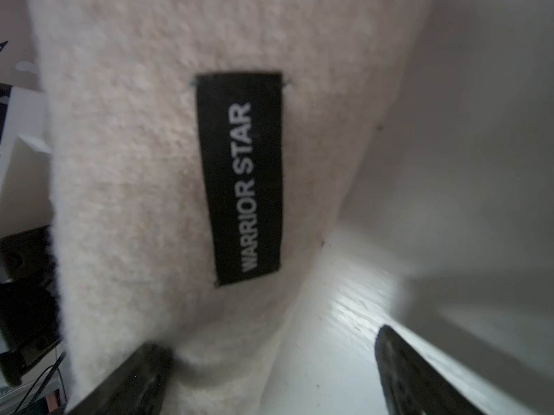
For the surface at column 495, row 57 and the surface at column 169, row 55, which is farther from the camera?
the surface at column 495, row 57
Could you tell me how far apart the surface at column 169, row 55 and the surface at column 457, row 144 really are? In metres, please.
0.095 m
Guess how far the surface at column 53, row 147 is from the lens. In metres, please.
0.059 m
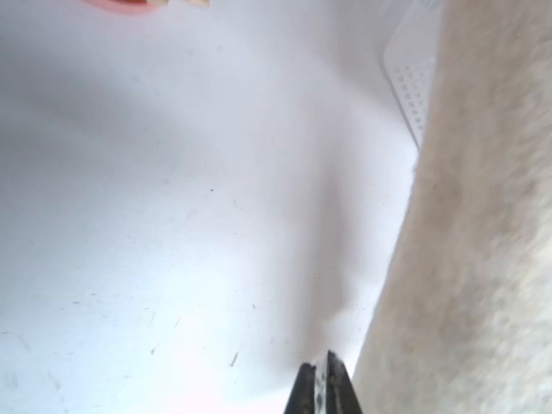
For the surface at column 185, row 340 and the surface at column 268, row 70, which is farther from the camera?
the surface at column 268, row 70
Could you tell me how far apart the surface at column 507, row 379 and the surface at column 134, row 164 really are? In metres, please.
0.190 m
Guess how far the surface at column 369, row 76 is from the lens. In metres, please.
0.301 m
